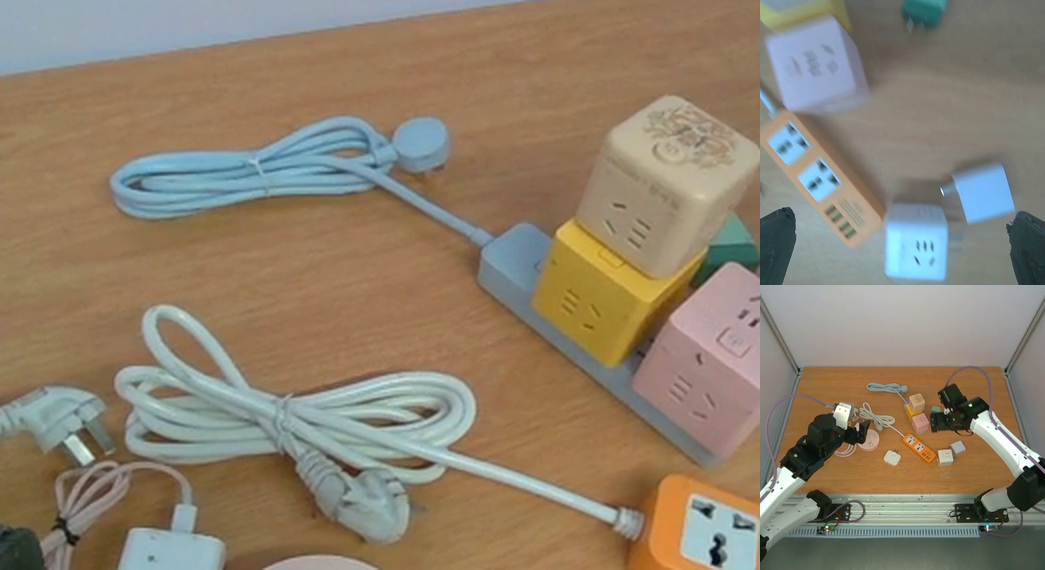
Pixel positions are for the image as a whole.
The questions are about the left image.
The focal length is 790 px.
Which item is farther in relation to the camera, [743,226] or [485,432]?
[743,226]

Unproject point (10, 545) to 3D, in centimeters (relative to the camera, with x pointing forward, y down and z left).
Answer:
(8.9, 2.9, 4.2)

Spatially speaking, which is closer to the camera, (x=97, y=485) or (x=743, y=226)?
(x=97, y=485)

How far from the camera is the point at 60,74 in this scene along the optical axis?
1.886 ft

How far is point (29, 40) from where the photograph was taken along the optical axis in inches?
22.18

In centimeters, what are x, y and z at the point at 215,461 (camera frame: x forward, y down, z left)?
(37.9, 8.5, 8.0)

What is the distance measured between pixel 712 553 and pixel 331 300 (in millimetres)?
239

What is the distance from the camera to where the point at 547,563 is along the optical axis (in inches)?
14.47

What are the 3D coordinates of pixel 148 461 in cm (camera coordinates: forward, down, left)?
(36.9, 8.3, 10.8)

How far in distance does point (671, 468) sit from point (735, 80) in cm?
37.6

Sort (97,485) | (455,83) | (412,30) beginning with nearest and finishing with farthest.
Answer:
(97,485) → (455,83) → (412,30)

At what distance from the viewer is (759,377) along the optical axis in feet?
1.112

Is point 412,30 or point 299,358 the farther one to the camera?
point 412,30

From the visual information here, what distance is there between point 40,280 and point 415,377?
224 mm

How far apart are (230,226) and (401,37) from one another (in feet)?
0.806

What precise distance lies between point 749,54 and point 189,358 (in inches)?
21.10

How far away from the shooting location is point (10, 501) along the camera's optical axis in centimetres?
36.9

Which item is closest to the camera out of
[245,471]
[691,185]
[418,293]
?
[691,185]

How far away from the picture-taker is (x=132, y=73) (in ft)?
1.911

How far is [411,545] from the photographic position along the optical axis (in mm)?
369

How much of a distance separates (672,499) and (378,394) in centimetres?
15.1

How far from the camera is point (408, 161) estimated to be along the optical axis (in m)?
0.506

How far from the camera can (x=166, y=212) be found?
48.5 centimetres
